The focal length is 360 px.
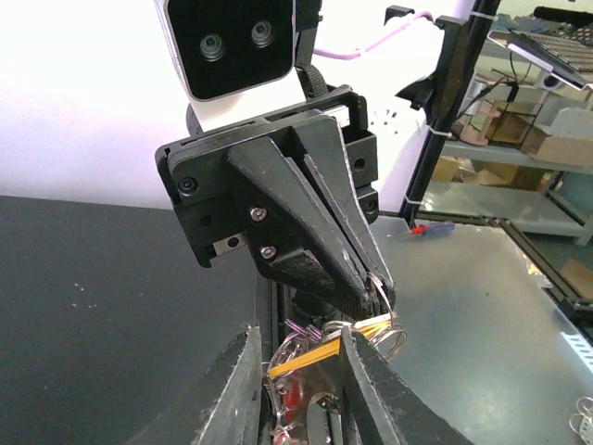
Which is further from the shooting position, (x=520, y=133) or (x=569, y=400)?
(x=520, y=133)

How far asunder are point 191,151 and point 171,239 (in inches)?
21.11

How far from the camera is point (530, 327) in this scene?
23.65 inches

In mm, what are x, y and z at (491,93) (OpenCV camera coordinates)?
(380, -259, 707)

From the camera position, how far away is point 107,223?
0.656 metres

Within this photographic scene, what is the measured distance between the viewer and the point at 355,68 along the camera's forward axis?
33.6 centimetres

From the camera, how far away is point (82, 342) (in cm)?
45.4

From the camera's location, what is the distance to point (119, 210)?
69.4cm

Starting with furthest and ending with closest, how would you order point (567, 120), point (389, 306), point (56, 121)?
point (567, 120)
point (56, 121)
point (389, 306)

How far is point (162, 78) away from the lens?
64.8cm

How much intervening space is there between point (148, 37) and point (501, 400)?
770mm

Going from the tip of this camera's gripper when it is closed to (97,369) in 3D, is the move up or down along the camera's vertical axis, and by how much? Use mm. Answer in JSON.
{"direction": "down", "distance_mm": 138}

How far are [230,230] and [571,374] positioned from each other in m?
0.607

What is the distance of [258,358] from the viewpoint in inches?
3.61

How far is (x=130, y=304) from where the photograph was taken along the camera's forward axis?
51.6cm

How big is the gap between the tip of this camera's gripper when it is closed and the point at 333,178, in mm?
64

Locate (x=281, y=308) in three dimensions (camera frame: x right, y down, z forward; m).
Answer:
(-0.025, 0.126, 0.556)

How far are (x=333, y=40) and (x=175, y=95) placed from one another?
0.982 feet

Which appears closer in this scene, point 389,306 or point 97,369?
point 389,306

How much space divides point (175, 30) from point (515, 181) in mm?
3463

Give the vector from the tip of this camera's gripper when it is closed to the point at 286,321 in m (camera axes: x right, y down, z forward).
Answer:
(-0.016, 0.105, 0.430)

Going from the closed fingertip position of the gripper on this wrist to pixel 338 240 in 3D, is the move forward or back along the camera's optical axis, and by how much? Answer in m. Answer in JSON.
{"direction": "forward", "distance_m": 0.023}

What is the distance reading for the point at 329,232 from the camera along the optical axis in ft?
0.394

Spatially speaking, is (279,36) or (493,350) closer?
(279,36)

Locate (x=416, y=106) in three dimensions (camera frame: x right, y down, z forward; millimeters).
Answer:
(147, -147, 449)

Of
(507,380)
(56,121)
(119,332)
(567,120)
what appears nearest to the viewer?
(119,332)

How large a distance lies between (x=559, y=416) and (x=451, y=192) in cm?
248.7
